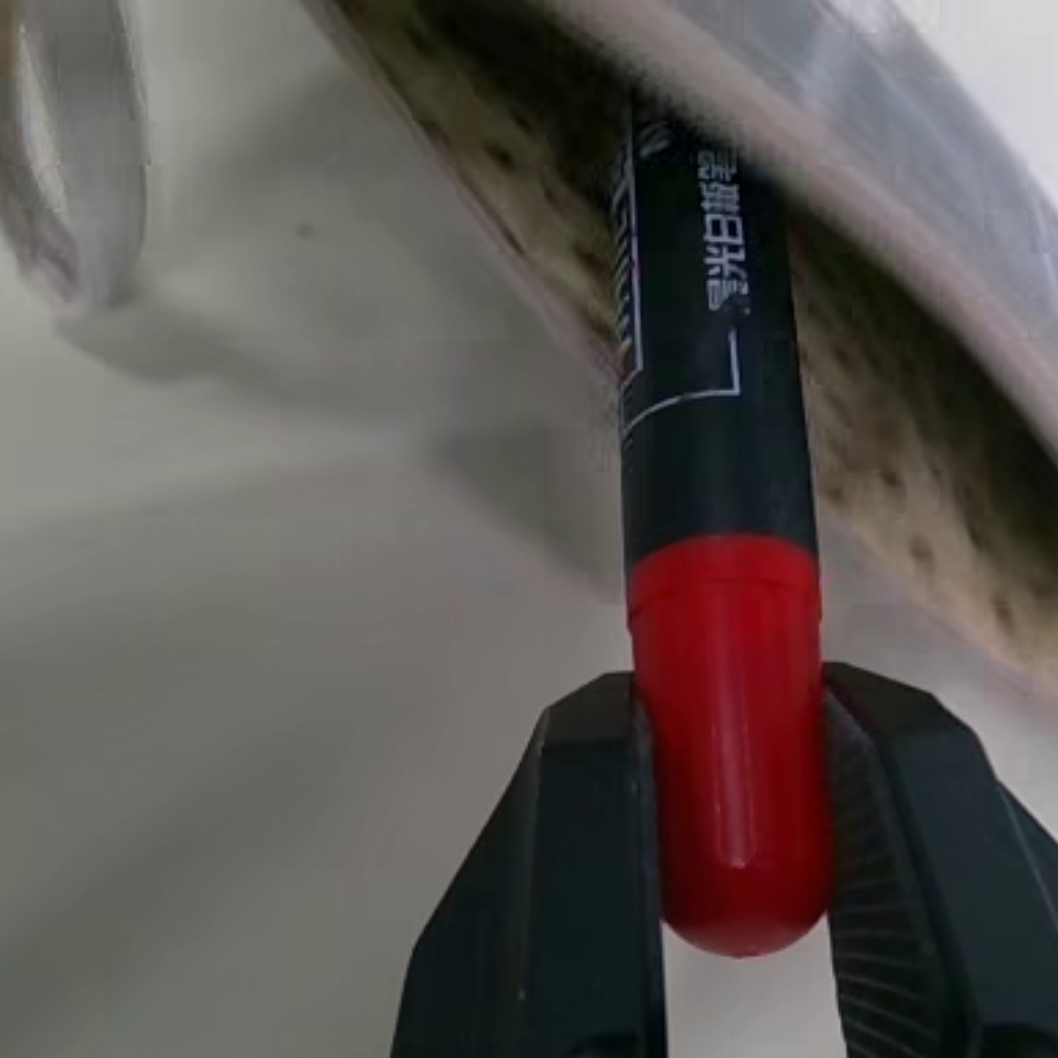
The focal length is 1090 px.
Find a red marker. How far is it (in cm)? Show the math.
Position in the image: (713, 454)
Edge pixels: (624, 532), (814, 523)
Size in the image = √((814 - 624)² + (532 - 523)²) = 190 px
True size ≈ 1.8 cm
Distance = focal length · true size / size in the image = 1090 · 1.8 / 190 = 10.3 cm
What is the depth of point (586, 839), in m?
0.070
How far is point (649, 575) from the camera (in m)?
0.098
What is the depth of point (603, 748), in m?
0.079
